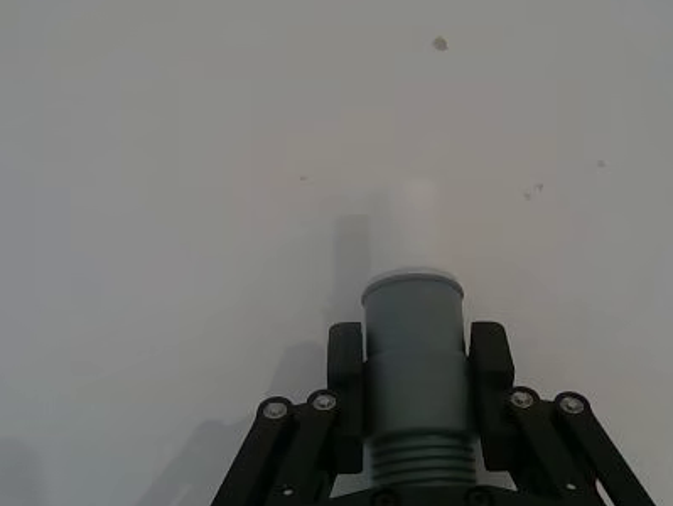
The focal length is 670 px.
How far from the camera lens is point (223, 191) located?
8.27 inches

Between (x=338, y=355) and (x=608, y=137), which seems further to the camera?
(x=608, y=137)

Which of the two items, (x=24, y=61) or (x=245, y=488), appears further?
(x=24, y=61)

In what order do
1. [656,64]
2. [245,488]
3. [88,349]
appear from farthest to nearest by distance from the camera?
[656,64]
[88,349]
[245,488]

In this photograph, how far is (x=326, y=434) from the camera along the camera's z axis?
144 millimetres

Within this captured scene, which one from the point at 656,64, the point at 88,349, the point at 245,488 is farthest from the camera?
the point at 656,64

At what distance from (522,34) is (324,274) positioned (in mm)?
125

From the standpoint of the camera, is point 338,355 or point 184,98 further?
point 184,98

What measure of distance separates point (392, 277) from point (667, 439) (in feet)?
0.29

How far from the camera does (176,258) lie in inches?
7.82

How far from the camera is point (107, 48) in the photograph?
0.787 feet

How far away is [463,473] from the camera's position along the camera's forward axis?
0.14 m

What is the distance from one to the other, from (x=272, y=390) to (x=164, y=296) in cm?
4.2

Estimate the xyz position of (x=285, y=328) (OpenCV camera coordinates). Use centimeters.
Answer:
(-1.4, 2.1, 18.9)

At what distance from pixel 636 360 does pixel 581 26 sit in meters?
0.14

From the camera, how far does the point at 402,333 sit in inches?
6.37

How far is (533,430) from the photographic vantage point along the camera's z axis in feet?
0.46

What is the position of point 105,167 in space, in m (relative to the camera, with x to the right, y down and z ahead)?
(-0.072, -0.026, 0.214)

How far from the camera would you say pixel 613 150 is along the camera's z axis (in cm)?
22.0

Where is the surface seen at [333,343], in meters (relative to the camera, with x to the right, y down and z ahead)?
(-0.001, 0.022, 0.165)

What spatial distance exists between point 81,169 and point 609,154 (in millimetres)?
172

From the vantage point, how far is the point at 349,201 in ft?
0.69
